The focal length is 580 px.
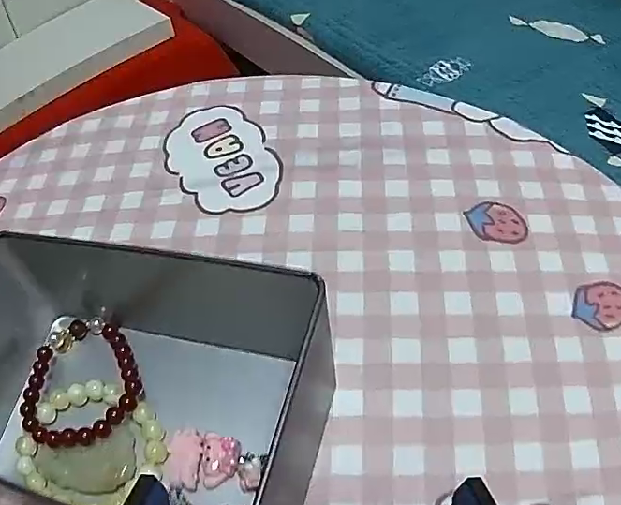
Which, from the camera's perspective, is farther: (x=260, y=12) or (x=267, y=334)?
(x=260, y=12)

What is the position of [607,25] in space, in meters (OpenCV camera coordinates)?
(0.548, -0.446, 0.928)

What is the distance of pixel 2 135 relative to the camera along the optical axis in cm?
99.3

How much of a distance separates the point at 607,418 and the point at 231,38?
1140mm

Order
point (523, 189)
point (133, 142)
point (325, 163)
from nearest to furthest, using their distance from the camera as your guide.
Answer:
point (523, 189), point (325, 163), point (133, 142)

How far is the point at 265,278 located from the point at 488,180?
0.158m

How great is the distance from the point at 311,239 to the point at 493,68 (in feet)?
2.221

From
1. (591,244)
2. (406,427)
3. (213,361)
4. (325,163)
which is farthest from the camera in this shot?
(325,163)

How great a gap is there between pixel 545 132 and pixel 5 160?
653 mm

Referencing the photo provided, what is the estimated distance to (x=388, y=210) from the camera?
0.949ft

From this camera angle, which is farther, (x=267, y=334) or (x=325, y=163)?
(x=325, y=163)

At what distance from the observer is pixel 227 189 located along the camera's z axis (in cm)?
30.9

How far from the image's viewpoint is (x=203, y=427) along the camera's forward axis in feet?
0.735

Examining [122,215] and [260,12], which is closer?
[122,215]

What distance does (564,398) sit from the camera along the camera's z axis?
0.218 meters

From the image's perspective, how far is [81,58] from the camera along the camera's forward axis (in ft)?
3.404

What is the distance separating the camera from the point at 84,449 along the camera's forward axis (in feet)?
0.702

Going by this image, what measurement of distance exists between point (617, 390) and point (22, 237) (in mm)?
255

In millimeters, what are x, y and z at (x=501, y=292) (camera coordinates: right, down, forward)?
(87, 17, 253)

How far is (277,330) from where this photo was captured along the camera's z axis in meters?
0.221

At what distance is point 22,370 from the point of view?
0.791ft

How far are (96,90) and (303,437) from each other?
3.389 ft

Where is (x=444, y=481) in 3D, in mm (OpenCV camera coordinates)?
(51, 85, 203)
